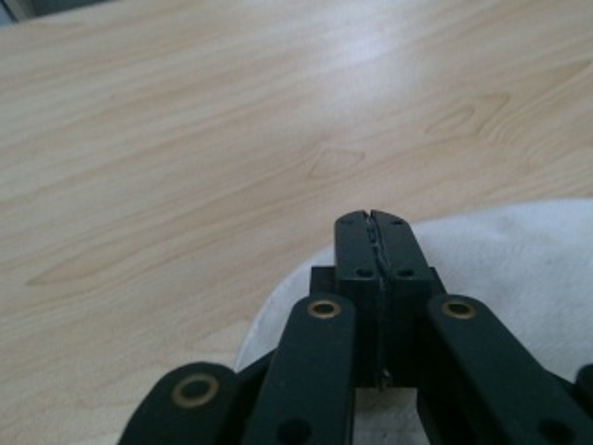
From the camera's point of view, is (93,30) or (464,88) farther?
(93,30)

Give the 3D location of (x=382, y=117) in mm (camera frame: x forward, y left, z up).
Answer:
(213, -47, 56)

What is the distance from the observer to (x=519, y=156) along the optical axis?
199 millimetres

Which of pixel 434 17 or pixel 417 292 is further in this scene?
pixel 434 17

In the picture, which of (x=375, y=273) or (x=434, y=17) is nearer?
(x=375, y=273)

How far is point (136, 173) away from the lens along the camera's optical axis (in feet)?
0.636

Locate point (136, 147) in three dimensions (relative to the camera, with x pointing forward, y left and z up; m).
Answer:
(0.202, 0.078, 0.037)

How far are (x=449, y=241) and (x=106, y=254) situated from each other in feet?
0.454

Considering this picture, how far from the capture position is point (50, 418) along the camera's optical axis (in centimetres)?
14.0

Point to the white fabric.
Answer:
(582,269)

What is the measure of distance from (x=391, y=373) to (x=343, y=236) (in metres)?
0.033

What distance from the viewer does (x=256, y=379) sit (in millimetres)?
68

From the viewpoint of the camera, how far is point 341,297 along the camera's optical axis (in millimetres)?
76

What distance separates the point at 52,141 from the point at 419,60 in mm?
206

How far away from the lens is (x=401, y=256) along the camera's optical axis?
8.7 centimetres

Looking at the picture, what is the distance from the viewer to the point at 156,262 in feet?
0.557

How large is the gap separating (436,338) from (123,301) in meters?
0.132

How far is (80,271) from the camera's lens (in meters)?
0.168
